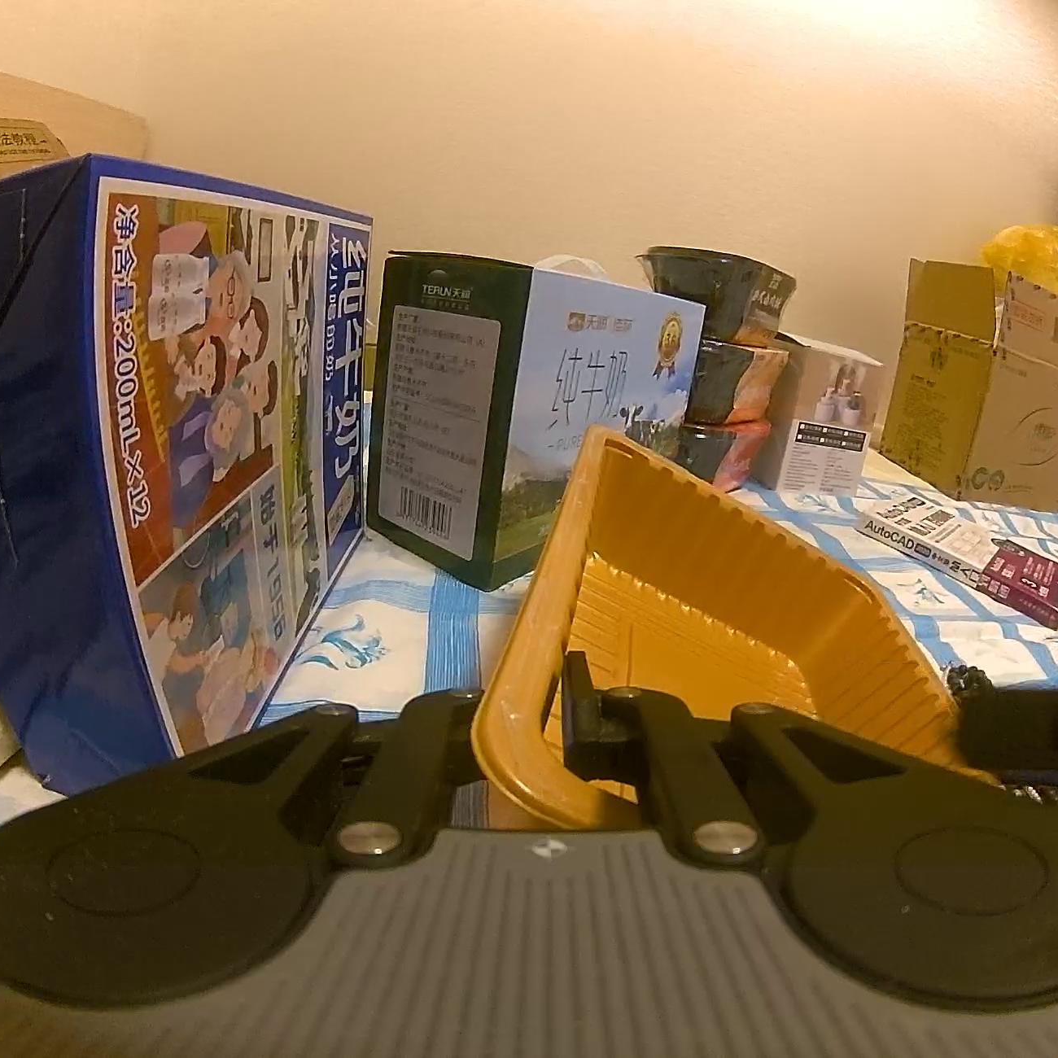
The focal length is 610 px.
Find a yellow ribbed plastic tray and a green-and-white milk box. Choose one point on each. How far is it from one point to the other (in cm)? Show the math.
Yellow ribbed plastic tray: pixel (695, 603), depth ≈ 34.4 cm
Green-and-white milk box: pixel (516, 408), depth ≈ 34.2 cm
Offset across the image ≈ 15.3 cm
Depth offset = 34.4 − 34.2 = 0.2 cm
Distance = √(offset across the image² + depth offset²) = √(15.3² + 0.2²) = 15.3 cm
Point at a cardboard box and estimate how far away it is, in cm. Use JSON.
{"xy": [996, 391], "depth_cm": 77.8}
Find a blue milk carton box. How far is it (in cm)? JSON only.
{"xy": [158, 456], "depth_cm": 15.1}
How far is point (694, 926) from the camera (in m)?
0.044
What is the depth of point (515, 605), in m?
0.369
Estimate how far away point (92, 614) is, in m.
0.137
